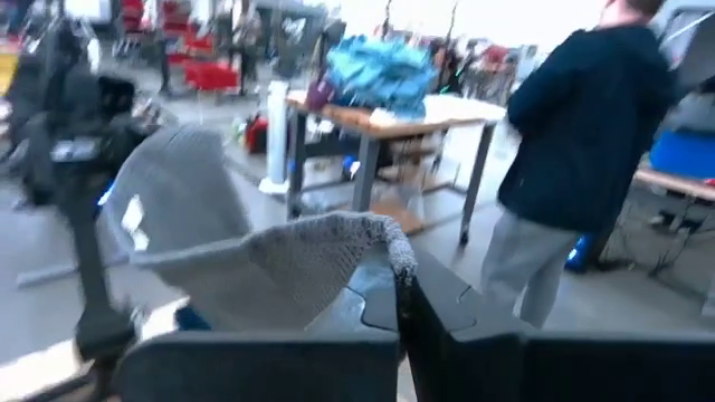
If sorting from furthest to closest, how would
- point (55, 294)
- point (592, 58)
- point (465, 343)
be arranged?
point (55, 294)
point (592, 58)
point (465, 343)

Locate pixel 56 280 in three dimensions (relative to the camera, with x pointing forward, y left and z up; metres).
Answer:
(2.086, 1.746, -0.464)

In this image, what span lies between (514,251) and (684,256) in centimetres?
274.9

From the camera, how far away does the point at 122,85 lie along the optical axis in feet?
1.20

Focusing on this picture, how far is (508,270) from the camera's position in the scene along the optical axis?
1.24 m

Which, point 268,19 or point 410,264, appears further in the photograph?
point 268,19

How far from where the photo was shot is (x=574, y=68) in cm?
101.0

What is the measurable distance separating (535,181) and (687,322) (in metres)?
2.09

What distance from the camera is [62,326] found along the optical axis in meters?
1.81

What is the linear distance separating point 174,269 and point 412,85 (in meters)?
2.20

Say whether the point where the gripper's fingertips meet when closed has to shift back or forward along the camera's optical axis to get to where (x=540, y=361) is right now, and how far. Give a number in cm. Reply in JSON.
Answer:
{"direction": "back", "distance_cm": 7.3}

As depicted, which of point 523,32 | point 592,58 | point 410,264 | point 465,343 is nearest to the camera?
point 465,343

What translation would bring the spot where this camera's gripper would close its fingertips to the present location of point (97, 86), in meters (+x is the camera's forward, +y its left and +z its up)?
(0.230, 0.255, 0.127)

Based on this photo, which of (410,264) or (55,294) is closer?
(410,264)

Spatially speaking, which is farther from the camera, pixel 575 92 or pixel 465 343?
pixel 575 92

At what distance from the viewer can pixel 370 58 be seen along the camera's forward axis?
2104mm

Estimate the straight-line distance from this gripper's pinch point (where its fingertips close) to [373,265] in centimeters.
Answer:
2.1

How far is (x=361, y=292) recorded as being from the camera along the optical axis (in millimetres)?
74

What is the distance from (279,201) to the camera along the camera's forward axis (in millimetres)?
3061

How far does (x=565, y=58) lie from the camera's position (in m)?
1.04

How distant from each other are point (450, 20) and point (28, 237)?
4903 mm

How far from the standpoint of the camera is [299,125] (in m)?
2.12

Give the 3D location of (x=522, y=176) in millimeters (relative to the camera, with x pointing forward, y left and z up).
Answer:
(1168, -540, 79)

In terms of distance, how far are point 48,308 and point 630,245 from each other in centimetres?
406.7

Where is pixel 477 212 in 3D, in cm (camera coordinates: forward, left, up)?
(330.4, -111.5, -10.3)

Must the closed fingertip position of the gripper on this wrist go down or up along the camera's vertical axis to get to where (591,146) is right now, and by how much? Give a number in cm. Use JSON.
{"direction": "up", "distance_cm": 18.0}

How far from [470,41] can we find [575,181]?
424.3 centimetres
